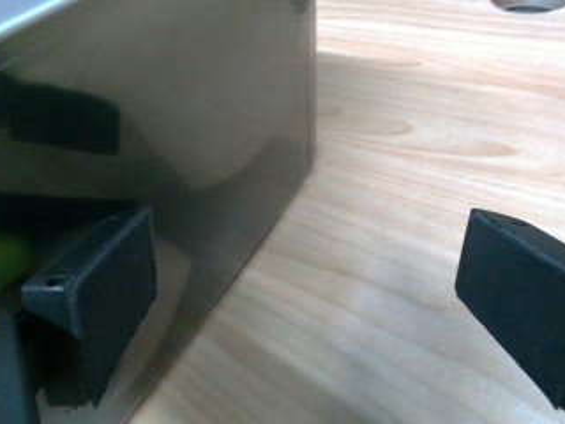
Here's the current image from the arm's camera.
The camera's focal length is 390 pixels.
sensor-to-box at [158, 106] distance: 89 mm.
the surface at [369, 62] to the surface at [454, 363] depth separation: 126 mm.
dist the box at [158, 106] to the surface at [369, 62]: 205 mm.
